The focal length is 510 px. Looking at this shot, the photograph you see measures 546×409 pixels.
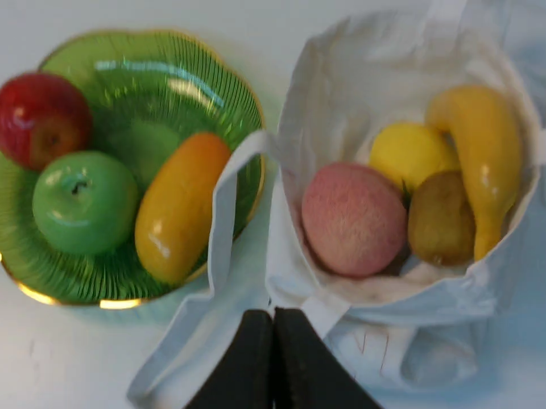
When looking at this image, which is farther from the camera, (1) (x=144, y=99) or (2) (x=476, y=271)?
(1) (x=144, y=99)

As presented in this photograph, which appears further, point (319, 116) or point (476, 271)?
point (319, 116)

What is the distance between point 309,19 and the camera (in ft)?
1.62

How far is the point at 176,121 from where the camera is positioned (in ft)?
1.45

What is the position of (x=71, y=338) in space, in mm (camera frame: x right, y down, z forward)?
(-153, 102, 385)

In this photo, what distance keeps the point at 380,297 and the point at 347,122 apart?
159 millimetres

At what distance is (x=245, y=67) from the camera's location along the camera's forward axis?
1.559 ft

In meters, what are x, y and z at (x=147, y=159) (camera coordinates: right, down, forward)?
(-0.106, -0.038, 0.429)

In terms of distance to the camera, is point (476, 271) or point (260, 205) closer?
point (476, 271)

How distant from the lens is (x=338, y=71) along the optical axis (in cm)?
43.0

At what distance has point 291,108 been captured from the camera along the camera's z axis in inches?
15.95

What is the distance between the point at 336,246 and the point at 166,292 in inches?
5.04

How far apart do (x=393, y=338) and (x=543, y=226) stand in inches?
7.98

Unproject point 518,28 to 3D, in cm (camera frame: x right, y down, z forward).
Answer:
(22.2, -16.0, 48.3)

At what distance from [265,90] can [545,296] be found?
0.29m

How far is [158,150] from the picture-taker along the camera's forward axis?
432 millimetres

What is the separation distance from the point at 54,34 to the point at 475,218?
399 millimetres

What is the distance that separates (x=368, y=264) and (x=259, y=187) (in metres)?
0.11

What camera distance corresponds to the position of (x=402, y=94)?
43.1 centimetres

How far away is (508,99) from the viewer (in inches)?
15.21

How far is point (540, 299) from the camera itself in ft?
1.44
